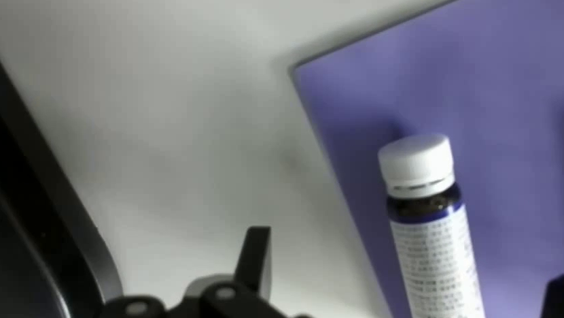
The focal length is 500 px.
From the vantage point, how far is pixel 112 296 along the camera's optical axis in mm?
187

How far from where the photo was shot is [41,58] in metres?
0.169

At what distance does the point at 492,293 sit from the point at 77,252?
15.0 centimetres

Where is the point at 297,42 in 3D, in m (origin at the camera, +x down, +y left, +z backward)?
(-0.036, -0.005, -0.159)

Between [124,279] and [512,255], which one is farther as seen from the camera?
[124,279]

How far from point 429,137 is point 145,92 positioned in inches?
3.66

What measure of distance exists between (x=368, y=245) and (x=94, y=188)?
0.323 feet

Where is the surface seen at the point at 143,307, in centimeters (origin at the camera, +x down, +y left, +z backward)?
(3.2, 3.0, -10.7)

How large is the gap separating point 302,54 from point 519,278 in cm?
10.8

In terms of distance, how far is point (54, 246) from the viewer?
18.4cm

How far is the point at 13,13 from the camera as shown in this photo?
166 mm

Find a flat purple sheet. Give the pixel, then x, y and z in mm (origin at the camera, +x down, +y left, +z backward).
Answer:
[522, 113], at (-15, -77, -156)

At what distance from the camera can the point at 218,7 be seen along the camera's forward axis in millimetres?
159

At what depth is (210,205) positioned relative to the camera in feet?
0.578

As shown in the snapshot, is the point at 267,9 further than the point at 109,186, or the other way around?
the point at 109,186

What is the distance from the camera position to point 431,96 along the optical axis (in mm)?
157

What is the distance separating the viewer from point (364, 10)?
0.154 meters
